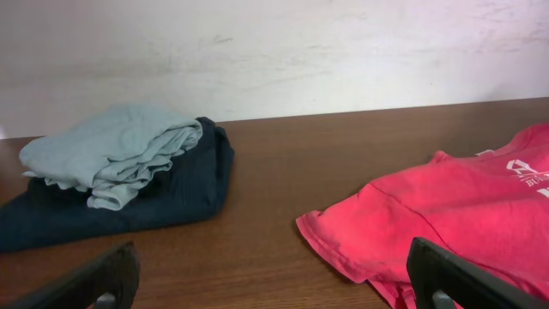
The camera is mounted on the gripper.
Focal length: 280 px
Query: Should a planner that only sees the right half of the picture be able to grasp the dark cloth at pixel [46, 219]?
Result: No
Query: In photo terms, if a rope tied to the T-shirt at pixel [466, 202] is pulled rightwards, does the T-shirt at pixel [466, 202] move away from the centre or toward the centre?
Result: Away from the centre
